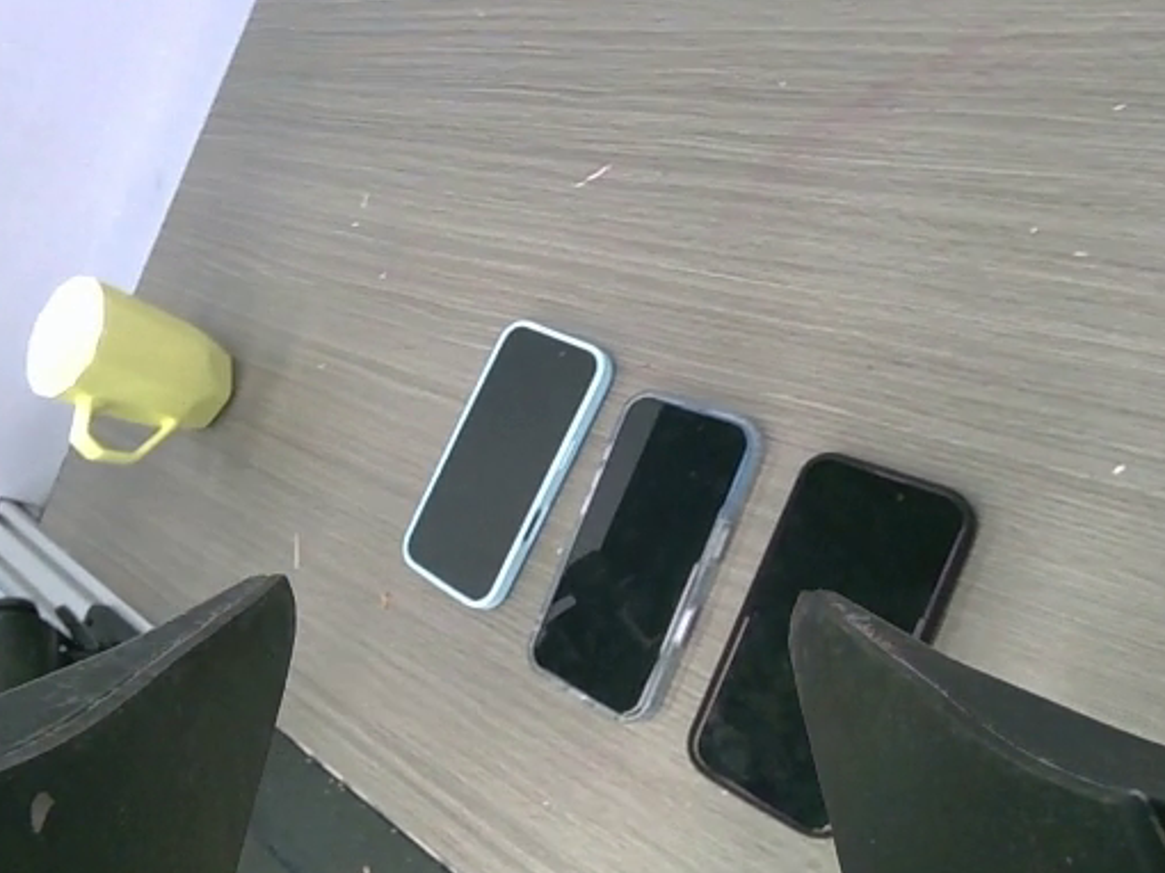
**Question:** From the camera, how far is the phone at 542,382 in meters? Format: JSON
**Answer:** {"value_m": 0.477}

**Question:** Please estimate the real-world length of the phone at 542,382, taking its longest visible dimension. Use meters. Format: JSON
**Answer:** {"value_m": 0.149}

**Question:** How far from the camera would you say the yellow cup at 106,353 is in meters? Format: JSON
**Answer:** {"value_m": 0.552}

